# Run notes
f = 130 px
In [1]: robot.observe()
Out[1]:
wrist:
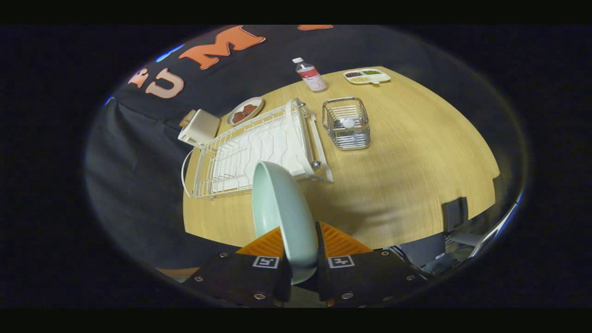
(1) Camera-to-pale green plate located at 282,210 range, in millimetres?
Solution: 94
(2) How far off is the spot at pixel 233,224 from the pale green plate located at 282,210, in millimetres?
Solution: 355
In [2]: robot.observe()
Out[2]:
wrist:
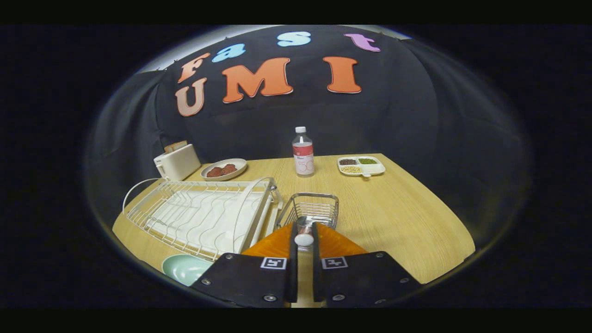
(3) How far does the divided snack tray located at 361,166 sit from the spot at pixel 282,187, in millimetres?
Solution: 301
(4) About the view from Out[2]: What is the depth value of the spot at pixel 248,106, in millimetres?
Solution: 570
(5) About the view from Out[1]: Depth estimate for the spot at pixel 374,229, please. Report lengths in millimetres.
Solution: 200
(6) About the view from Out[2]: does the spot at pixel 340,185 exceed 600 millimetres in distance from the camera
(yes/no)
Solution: no
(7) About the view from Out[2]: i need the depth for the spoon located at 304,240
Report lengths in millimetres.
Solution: 95
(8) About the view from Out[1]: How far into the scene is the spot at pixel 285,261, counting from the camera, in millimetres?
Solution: 75
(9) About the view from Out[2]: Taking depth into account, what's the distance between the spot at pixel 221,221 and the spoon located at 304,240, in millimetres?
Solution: 262
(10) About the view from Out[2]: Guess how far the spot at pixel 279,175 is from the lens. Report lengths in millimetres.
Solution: 462
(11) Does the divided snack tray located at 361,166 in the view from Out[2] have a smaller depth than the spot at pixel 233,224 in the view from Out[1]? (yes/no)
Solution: no
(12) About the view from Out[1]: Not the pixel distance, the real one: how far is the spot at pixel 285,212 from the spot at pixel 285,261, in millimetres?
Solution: 39
